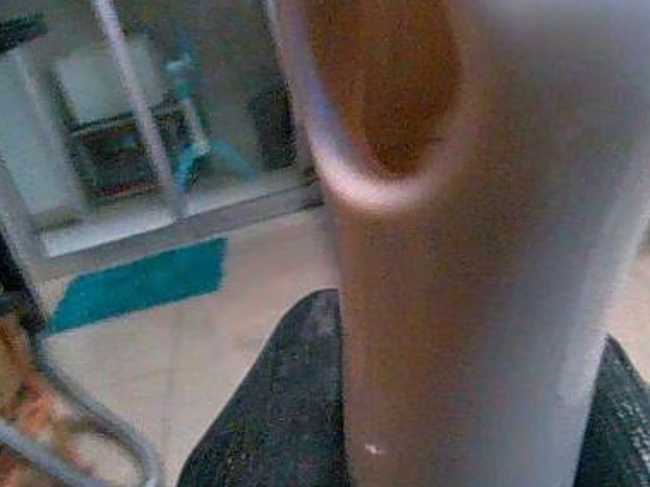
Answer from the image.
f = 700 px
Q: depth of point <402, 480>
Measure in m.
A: Approximately 0.057 m.
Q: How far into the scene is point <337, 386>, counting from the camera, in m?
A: Approximately 0.065 m.
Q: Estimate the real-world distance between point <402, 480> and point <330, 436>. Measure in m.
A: Approximately 0.007 m.
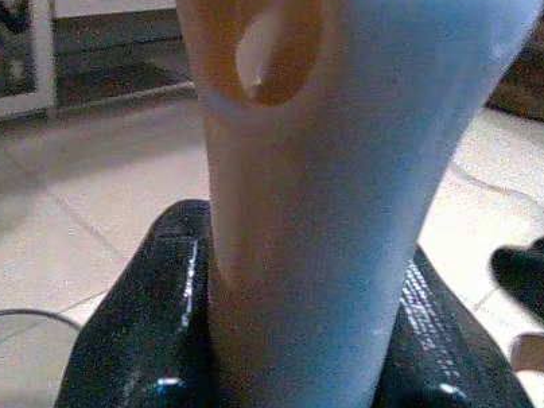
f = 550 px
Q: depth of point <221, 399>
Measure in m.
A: Approximately 0.064 m.
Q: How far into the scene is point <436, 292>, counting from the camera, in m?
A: Approximately 0.068 m.
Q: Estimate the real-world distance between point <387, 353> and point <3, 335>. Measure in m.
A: Approximately 0.779 m.
